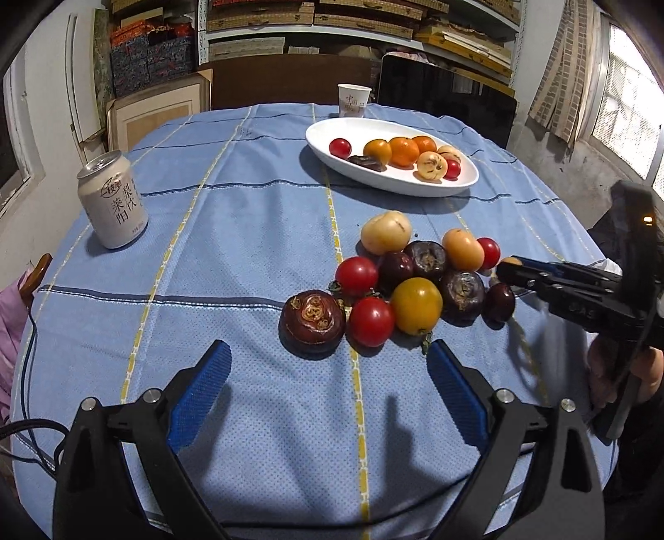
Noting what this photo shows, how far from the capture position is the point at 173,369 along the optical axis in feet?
0.448

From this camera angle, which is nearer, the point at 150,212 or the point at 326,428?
the point at 326,428

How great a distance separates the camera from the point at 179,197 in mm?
258

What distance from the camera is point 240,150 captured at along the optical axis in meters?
0.346

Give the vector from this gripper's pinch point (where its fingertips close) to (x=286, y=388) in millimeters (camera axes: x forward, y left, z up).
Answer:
(9, 25, -33)

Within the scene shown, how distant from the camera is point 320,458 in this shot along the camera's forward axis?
11.2cm

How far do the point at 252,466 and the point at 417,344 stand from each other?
13.2 centimetres

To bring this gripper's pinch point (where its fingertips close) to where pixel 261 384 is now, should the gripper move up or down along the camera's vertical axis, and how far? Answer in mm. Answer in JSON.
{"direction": "down", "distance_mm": 31}

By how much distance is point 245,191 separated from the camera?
0.269 meters

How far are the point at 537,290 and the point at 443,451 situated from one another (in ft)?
0.435

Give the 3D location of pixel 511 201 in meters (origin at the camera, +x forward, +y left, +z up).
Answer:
(0.314, -0.286, 0.114)

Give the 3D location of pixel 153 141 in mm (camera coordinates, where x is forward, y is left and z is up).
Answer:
(382, 361, 274)

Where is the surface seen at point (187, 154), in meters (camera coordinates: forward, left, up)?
(0.337, 0.228, 0.193)

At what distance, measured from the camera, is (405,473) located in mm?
107

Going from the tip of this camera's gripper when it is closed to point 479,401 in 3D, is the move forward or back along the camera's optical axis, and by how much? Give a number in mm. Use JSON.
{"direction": "back", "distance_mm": 66}

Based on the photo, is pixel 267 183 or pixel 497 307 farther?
pixel 267 183

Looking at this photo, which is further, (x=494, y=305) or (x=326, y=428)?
(x=494, y=305)

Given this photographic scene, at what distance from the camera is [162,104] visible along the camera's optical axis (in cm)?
87.2

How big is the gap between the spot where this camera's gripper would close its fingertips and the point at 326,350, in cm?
2.5

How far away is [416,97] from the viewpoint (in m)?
1.071

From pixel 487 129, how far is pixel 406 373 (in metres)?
1.741

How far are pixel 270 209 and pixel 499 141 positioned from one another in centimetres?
179.9

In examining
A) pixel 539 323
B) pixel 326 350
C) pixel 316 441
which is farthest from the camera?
pixel 539 323

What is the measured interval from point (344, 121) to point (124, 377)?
45.5 centimetres

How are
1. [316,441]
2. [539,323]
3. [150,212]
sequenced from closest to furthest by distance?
[316,441], [539,323], [150,212]

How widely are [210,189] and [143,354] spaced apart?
0.675 feet

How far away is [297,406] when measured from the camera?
0.433ft
